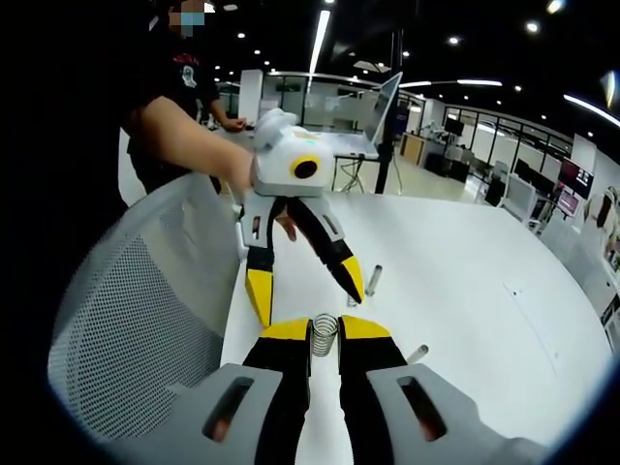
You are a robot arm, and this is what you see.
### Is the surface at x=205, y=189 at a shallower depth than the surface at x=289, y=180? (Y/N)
N

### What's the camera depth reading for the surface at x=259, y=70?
roughly 4.472 m

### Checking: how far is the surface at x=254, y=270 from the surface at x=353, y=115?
roughly 5.793 m

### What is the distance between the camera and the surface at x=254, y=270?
roughly 0.163 m

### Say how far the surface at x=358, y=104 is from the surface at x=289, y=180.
roughly 5.847 m

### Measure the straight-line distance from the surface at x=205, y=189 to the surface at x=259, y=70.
roughly 6.333 m

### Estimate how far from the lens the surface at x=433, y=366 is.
roughly 0.196 m

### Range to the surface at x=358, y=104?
roughly 4.826 m

